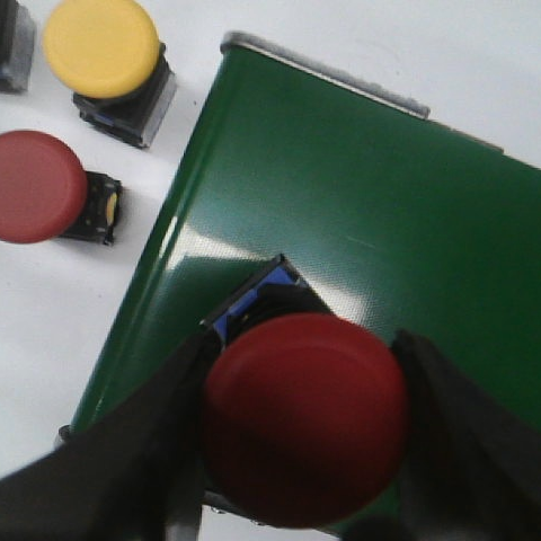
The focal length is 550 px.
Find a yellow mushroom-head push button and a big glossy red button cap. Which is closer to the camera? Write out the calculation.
Yellow mushroom-head push button: at (104, 47), depth: about 18.8 cm
Big glossy red button cap: at (307, 397), depth: about 9.8 cm
Comparison: 9.8 < 18.8
Answer: big glossy red button cap
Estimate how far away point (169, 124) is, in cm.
26.2
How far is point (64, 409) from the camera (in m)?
0.249
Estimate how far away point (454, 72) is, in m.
0.286
